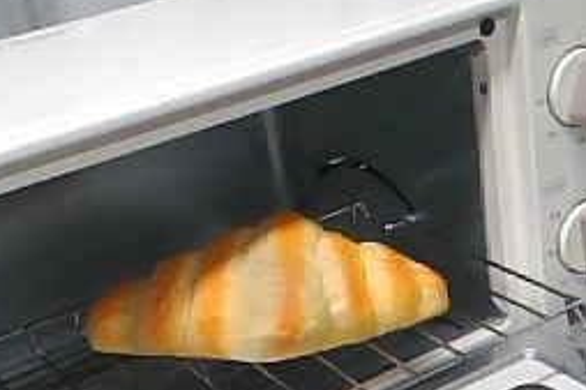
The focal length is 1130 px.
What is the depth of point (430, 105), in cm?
55.1
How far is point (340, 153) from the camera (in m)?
0.65
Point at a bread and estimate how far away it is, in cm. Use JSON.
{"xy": [280, 289], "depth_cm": 45.7}
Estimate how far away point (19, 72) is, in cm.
48.4
